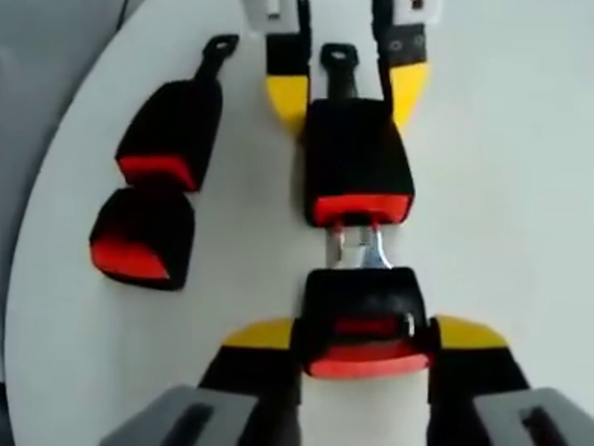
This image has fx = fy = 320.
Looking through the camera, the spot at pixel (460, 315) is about 142 millimeters away.
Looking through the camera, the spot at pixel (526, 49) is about 236 millimeters away.
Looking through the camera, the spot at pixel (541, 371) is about 121 millimeters away.
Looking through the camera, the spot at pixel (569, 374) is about 116 millimeters away.
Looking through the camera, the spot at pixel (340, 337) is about 111 millimeters away.
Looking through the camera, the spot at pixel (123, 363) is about 140 millimeters away.
